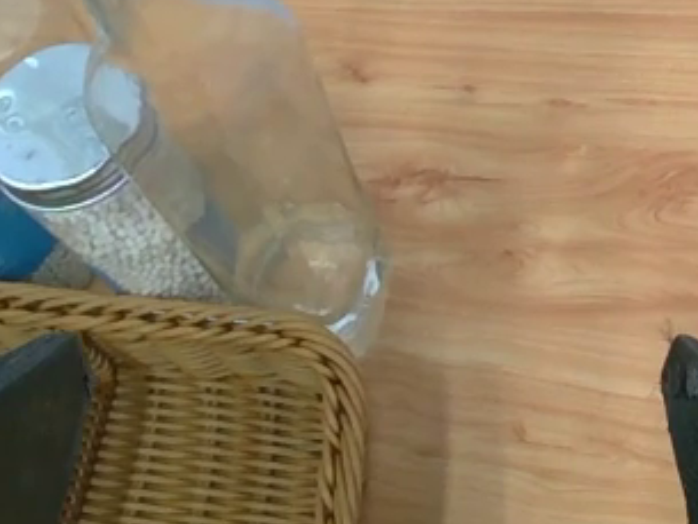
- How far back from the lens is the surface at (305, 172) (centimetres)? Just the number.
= 31.2
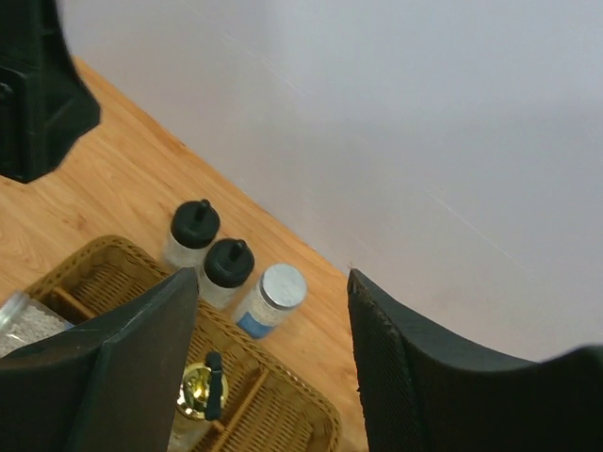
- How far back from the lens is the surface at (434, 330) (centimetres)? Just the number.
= 9.0
